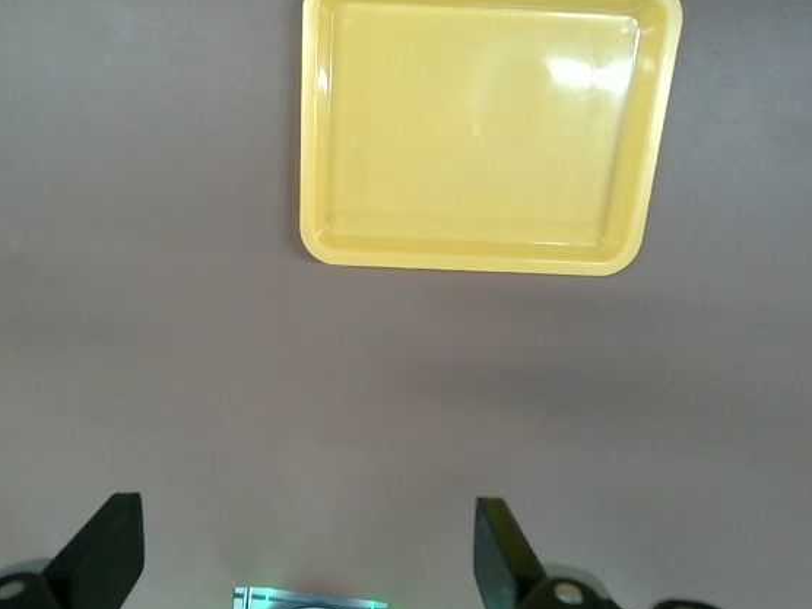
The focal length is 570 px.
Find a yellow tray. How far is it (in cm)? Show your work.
Position in the image: (487, 124)
Opposite edges: (301, 113), (661, 129)
Span in pixels = √((661 − 301)² + (129 − 113)²) = 360 px
Real span ≈ 33.7 cm
Distance = focal length × real span ÷ span in pixels = 570 × 33.7 ÷ 360 = 53.4 cm
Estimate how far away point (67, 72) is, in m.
0.537
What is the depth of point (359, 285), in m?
0.591
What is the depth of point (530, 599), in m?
0.103
